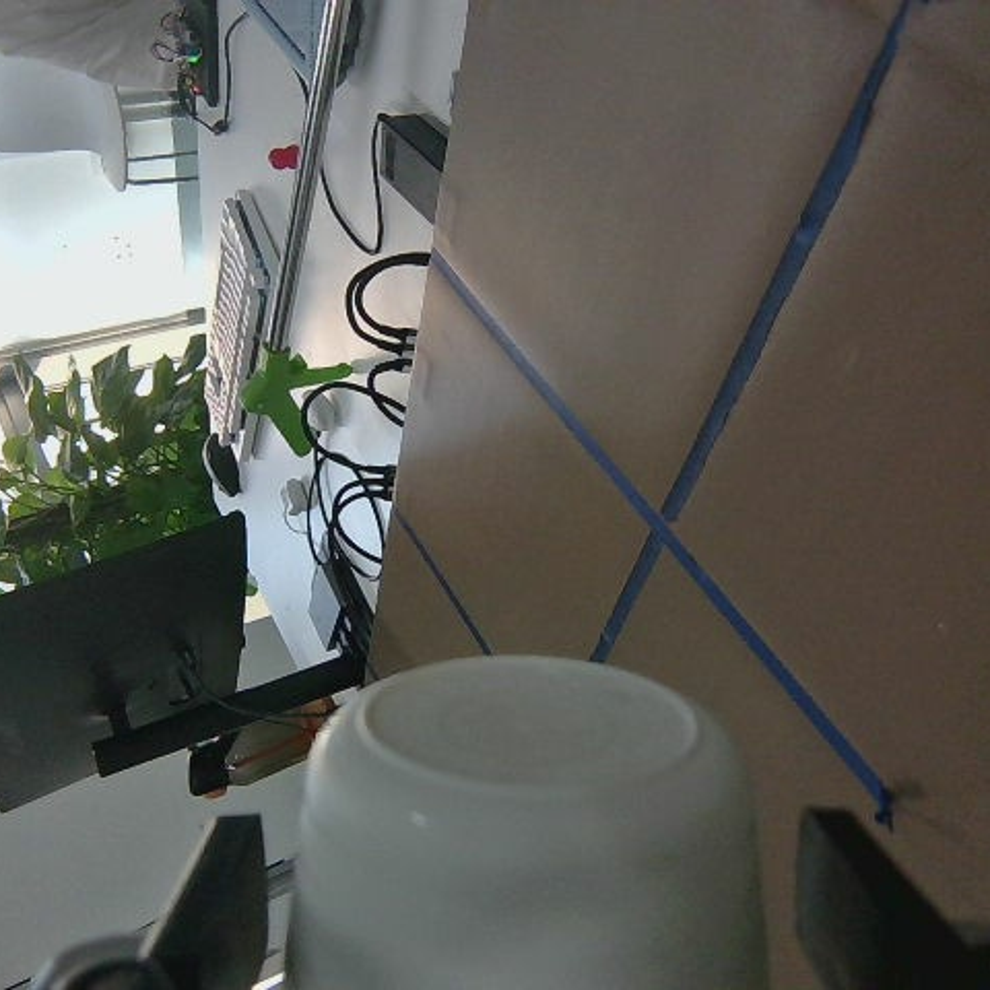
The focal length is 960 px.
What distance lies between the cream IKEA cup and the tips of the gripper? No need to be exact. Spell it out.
four centimetres
